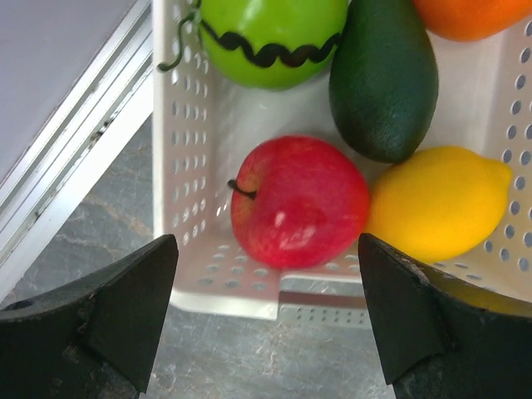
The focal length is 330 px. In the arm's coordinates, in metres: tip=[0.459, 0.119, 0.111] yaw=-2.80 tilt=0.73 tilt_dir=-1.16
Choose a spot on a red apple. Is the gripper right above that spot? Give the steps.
Red apple: at (300, 201)
Spot straight below the gripper: (268, 232)
Error right in the image ≈ 0.016 m
Error up in the image ≈ 0.015 m
Image right, in the arm's axes = (cos(yaw), sin(yaw)) = (cos(-2.80), sin(-2.80)) = (-0.942, -0.335)
Image up, in the arm's axes = (-sin(yaw), cos(yaw)) = (0.335, -0.942)
Move = error right · image right + error up · image up = 0.016 · (-0.942, -0.335) + 0.015 · (0.335, -0.942) = (-0.010, -0.019) m
Target = tip + move = (0.459, 0.119) + (-0.010, -0.019) = (0.449, 0.100) m
Length of the move = √((-0.010)² + (-0.019)²) = 0.021 m
Lined up (within 0.02 m)? 0.021 ≥ 0.02, so no
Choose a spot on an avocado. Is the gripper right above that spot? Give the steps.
Avocado: at (383, 83)
Spot straight below the gripper: (268, 232)
Error right in the image ≈ 0.060 m
Error up in the image ≈ 0.075 m
Image right, in the arm's axes = (cos(yaw), sin(yaw)) = (cos(-2.80), sin(-2.80)) = (-0.942, -0.335)
Image up, in the arm's axes = (-sin(yaw), cos(yaw)) = (0.335, -0.942)
Move = error right · image right + error up · image up = 0.060 · (-0.942, -0.335) + 0.075 · (0.335, -0.942) = (-0.031, -0.091) m
Target = tip + move = (0.459, 0.119) + (-0.031, -0.091) = (0.428, 0.028) m
Length of the move = √((-0.031)² + (-0.091)²) = 0.096 m
Lined up (within 0.02 m)? 0.096 ≥ 0.02, so no
